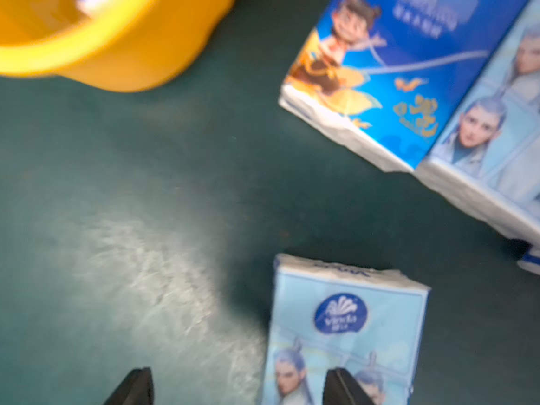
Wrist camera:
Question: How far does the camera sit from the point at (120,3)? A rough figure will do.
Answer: about 7 cm

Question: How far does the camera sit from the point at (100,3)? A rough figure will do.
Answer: about 11 cm

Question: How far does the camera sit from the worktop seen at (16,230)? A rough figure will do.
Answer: about 14 cm

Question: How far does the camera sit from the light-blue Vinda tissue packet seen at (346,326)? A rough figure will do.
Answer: about 11 cm

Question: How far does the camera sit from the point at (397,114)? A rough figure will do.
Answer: about 11 cm

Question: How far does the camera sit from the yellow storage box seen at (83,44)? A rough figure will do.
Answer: about 7 cm

